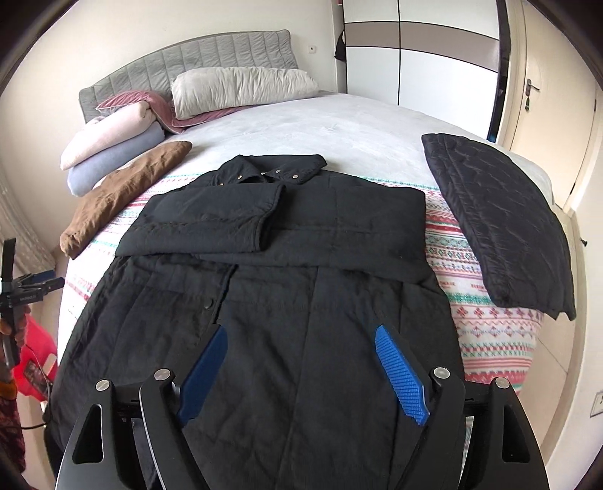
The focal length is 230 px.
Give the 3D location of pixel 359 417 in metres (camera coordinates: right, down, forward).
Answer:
(0.052, 0.144, 0.178)

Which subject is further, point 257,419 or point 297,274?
point 297,274

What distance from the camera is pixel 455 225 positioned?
37.4 cm

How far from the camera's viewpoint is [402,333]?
228mm

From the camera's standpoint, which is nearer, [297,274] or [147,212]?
[297,274]

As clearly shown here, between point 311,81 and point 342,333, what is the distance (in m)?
1.586

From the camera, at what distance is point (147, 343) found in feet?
0.798

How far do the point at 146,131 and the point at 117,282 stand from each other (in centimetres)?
103.3

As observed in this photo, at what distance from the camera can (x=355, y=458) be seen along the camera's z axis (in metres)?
0.148

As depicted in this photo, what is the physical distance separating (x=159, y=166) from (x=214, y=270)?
57.8 centimetres

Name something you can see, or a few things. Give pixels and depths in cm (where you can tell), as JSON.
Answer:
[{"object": "bed", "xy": [302, 124], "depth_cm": 81.0}, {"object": "black jacket", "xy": [302, 271], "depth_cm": 30.5}, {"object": "headboard", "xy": [181, 64]}]

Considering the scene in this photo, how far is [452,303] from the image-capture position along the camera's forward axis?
10.39 inches

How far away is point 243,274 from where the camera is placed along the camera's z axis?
0.314 m

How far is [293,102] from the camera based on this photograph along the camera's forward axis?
116.5 cm

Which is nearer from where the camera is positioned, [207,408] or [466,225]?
[207,408]

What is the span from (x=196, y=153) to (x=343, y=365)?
0.846 m

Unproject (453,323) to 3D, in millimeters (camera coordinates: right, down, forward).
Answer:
(174, 70, 221)

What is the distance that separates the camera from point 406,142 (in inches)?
25.75
